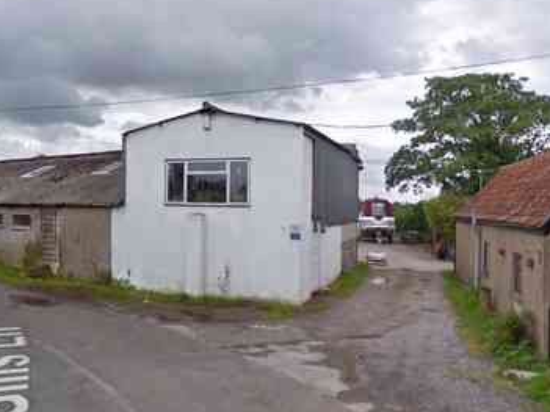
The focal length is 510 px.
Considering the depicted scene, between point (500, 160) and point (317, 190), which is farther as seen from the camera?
point (500, 160)

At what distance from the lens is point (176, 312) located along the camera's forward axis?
45.0 ft

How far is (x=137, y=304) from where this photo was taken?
47.3 ft

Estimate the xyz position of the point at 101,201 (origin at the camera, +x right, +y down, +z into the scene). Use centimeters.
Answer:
(-621, -16, 1743)

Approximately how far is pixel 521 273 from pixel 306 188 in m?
5.61

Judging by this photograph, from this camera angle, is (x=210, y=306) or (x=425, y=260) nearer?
(x=210, y=306)

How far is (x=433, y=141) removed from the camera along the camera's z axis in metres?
38.4

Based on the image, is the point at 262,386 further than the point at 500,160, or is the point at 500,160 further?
the point at 500,160

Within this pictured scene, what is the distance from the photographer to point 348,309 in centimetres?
1571

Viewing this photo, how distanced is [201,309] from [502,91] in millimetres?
29741

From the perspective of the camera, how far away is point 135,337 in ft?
35.1

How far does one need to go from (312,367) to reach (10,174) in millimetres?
23080

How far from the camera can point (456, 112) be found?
37.6 meters

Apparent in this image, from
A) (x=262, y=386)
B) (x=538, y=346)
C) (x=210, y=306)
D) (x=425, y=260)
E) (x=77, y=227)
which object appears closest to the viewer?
(x=262, y=386)

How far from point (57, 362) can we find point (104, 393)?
187cm

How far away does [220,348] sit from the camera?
1033cm

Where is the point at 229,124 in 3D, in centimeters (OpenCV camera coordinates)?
(-146, -246, 1550)

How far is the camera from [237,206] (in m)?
15.5

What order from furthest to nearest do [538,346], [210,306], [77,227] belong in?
[77,227] > [210,306] > [538,346]

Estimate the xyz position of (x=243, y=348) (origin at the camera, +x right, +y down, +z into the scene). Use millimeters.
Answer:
(-709, 2841, 10471)

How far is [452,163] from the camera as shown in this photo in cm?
3656

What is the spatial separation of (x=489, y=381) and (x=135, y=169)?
11.3 metres

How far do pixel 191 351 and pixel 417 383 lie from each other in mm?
3890
